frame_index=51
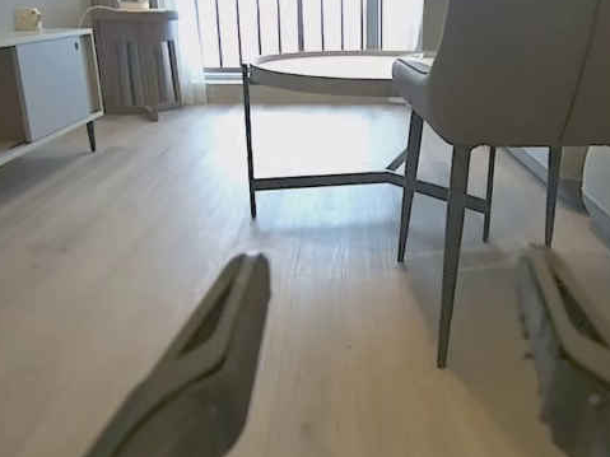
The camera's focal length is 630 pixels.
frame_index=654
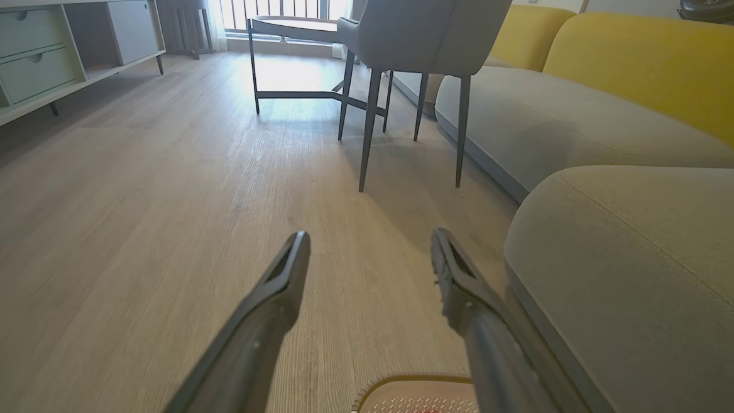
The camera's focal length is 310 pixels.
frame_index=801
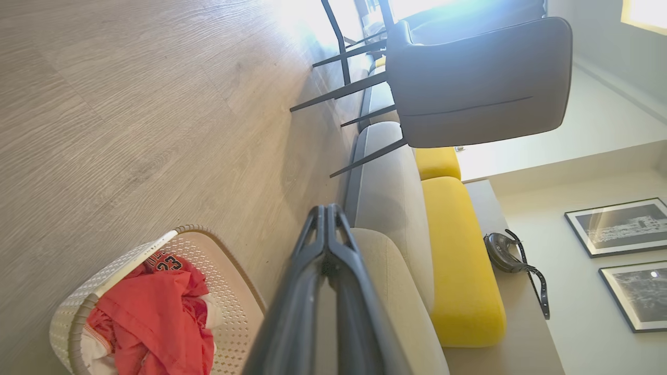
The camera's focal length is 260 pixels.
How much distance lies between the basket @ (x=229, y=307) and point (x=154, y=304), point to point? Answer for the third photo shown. Roughly 0.5 ft
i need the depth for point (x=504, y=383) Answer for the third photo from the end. Roughly 3.5 ft
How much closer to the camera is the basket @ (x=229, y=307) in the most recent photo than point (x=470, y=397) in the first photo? 1.9 ft
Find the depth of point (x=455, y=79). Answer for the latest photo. Roughly 2.8 ft
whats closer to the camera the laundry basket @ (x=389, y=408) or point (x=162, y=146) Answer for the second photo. The laundry basket @ (x=389, y=408)
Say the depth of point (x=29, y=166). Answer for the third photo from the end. Roughly 8.9 ft
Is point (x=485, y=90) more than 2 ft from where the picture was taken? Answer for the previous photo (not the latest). Yes
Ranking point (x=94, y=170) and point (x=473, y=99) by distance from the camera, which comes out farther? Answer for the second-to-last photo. Point (x=473, y=99)
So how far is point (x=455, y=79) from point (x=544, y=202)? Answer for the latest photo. Roughly 7.6 ft
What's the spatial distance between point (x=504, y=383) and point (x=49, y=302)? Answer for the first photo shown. Roughly 3.4 ft
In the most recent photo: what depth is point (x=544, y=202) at Roughly 7.8 ft
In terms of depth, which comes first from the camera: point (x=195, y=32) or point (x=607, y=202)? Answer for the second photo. Point (x=607, y=202)
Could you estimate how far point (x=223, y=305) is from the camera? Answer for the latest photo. Roughly 1.6 ft
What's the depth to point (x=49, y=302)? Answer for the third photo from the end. Roughly 5.0 ft
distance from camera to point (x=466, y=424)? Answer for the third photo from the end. Roughly 3.2 ft
